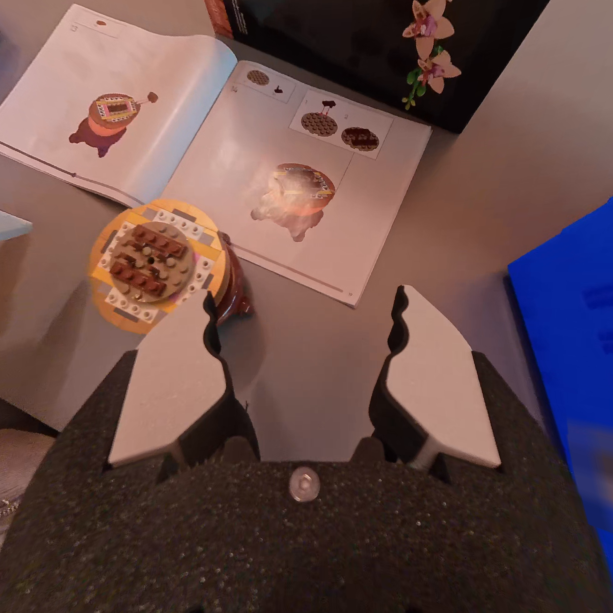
<question>Estimate the camera's range to the table near [298, 331]. Report lengths in cm.</question>
<answer>Roughly 20.5 centimetres.</answer>
<question>So how far away from us is the lego pot near [155, 258] in this picture? Report lengths in cm.</question>
<answer>About 14.6 centimetres.</answer>
<question>Estimate depth: the spot at [600, 327]. Report lengths in cm.</question>
<answer>The depth is 13.5 centimetres.</answer>
<question>Is the spot at [301, 421] nearer to the camera than the spot at [49, 74], or the other way round?</question>
<answer>That would be the spot at [301, 421].</answer>
<question>Report the depth value at the spot at [407, 206]. Report lengths in cm.</question>
<answer>Somewhere near 21.8 centimetres.</answer>
